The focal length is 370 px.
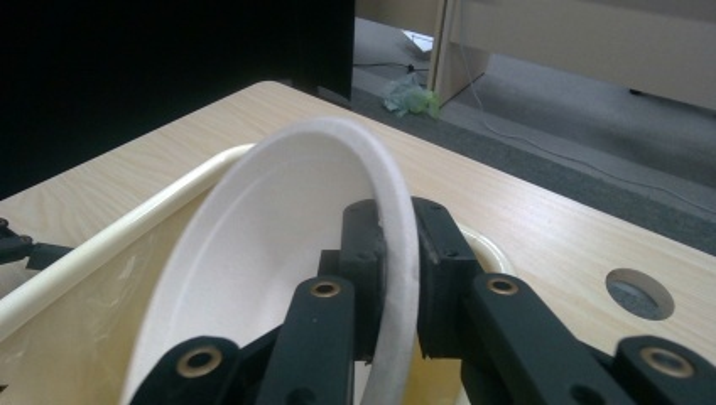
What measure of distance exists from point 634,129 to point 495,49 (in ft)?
2.480

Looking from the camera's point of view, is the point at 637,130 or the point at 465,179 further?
the point at 637,130

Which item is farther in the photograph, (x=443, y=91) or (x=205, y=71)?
(x=443, y=91)

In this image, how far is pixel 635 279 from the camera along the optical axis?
12.49 inches

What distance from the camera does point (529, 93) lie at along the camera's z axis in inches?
72.09

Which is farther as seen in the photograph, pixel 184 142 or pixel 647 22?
pixel 647 22

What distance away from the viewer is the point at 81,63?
0.788 meters

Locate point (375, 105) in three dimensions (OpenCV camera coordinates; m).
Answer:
(0.086, -0.455, 1.729)

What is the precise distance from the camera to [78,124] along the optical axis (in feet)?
2.738

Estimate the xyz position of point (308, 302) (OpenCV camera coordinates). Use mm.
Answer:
(-9, 18, 66)

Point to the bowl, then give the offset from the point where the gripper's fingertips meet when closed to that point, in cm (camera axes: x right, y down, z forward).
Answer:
(262, 253), offset (-5.7, 2.0, 7.4)

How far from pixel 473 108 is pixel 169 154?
5.064 feet

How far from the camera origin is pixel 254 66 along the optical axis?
111.5 centimetres

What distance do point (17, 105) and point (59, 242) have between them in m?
0.611

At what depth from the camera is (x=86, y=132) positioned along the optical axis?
854 millimetres

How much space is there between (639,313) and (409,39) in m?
2.236

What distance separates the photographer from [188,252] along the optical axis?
0.582 feet

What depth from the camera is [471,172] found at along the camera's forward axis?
16.44 inches
